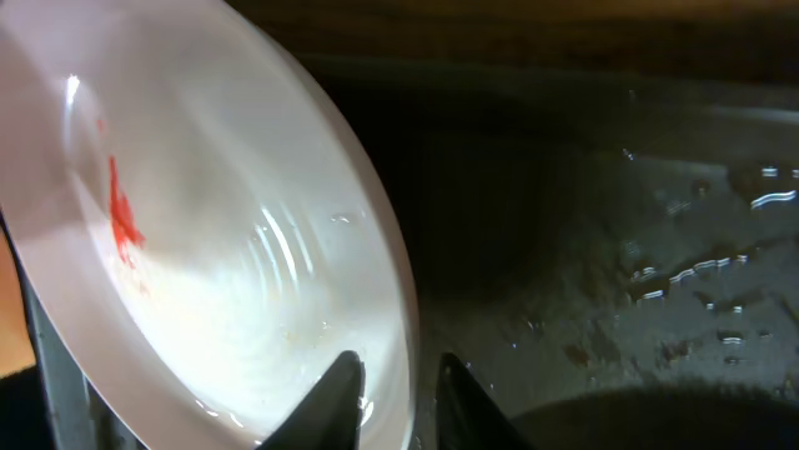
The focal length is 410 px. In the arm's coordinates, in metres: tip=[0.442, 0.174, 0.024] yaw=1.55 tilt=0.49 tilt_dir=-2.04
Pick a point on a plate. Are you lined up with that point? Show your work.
Plate: at (206, 236)
Spot straight below the gripper: (437, 322)
Gap right in the picture ≈ -0.079 m
Gap up in the picture ≈ 0.018 m
Picture right, in the arm's axes = (cos(yaw), sin(yaw)) = (cos(1.55), sin(1.55)) = (0.021, 1.000)
Picture up, in the arm's axes = (-sin(yaw), cos(yaw)) = (-1.000, 0.021)
Move = gap right × picture right + gap up × picture up = -0.079 × (0.021, 1.000) + 0.018 × (-1.000, 0.021) = (-0.020, -0.079) m
Target = tip + move = (0.442, 0.174) + (-0.020, -0.079) = (0.422, 0.095) m
Distance to move = √((-0.020)² + (-0.079)²) = 0.081 m
Lined up (within 0.02 m)? 0.081 ≥ 0.02, so no
